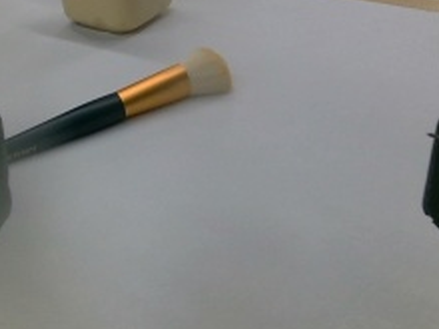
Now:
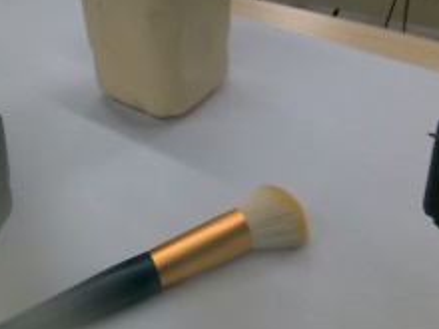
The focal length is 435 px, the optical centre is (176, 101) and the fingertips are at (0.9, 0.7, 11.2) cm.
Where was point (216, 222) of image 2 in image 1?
[164, 72]
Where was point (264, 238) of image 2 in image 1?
[199, 82]
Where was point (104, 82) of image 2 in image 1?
[71, 8]
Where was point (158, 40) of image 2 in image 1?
out of view
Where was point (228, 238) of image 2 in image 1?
[173, 82]
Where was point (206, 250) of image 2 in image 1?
[157, 90]
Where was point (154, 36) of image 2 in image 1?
out of view
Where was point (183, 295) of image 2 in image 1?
[142, 124]
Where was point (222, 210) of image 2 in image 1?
[168, 66]
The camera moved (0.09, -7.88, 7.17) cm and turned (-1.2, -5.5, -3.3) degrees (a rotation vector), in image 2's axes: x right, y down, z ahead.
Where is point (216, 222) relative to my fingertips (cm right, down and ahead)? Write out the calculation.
Same point in image 1: (164, 72)
Lens distortion: small
With the camera's turn undone = (164, 72) rotated by (1.2, 5.5, 3.3) degrees = (208, 63)
Parallax in y = 63 - 222 = -159 px
Pixels from centre = 63 - 101 = -38 px
Depth = (focal length × move down - pixels from centre × move ahead) / parallax = (435 × (-7.88) - (-38) × 7.17) / (-159) = (-3427.8 - (-272.46)) / (-159) = -3155.34 / (-159) = 19.8 cm
Right of the camera = (x - centre x) × depth / focal length = (216 - 176) × 19.8 / 435 = 1.8 cm
Down from the camera = (y - centre y) × depth / focal length = (222 - 101) × 19.8 / 435 = 5.5 cm
From the fingertips = (right, down, depth) - fingertips = (1.8, 5.5, 19.8) - (0.9, 0.7, 11.2) = (0.9, 4.8, 8.6) cm
Between the fingers? no
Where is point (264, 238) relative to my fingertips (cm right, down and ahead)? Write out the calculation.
Same point in image 1: (199, 82)
Lens distortion: small
With the camera's turn undone = (199, 82) rotated by (1.2, 5.5, 3.3) degrees = (243, 75)
Parallax in y = 75 - 238 = -163 px
Pixels from centre = 75 - 101 = -26 px
Depth = (focal length × move down - pixels from centre × move ahead) / parallax = (435 × (-7.88) - (-26) × 7.17) / (-163) = (-3427.8 - (-186.42)) / (-163) = -3241.38 / (-163) = 19.9 cm
Right of the camera = (x - centre x) × depth / focal length = (264 - 176) × 19.9 / 435 = 4.0 cm
Down from the camera = (y - centre y) × depth / focal length = (238 - 101) × 19.9 / 435 = 6.3 cm
From the fingertips = (right, down, depth) - fingertips = (4.0, 6.3, 19.9) - (0.9, 0.7, 11.2) = (3.1, 5.6, 8.7) cm
Between the fingers? no
